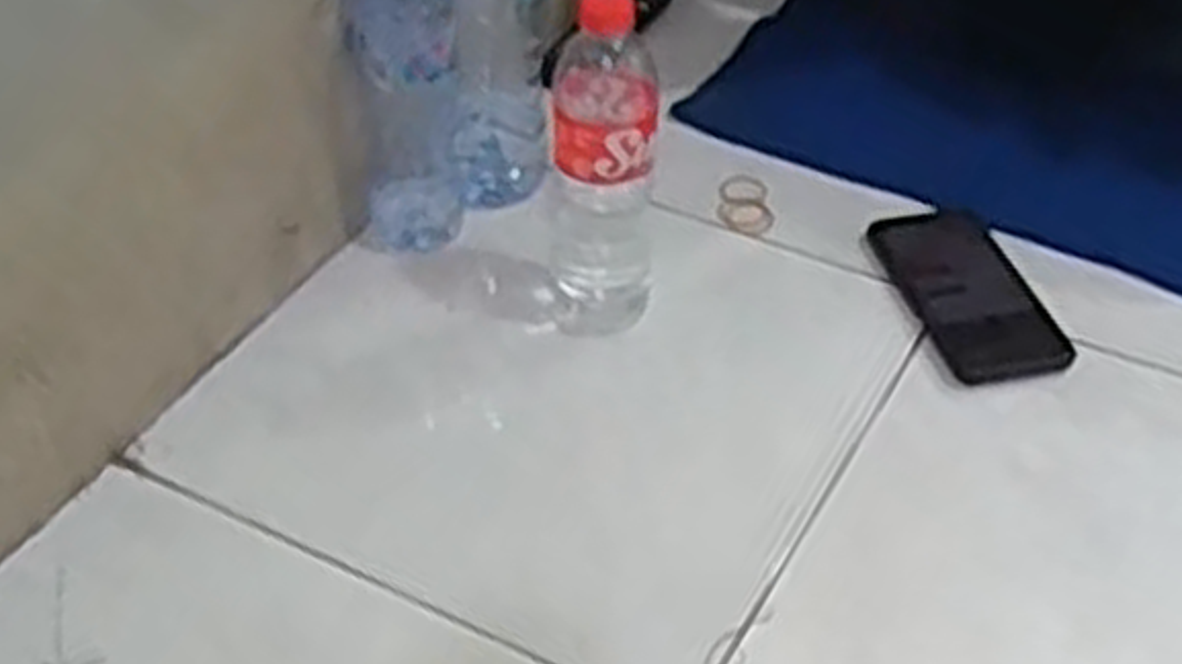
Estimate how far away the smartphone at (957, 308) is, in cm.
104.4
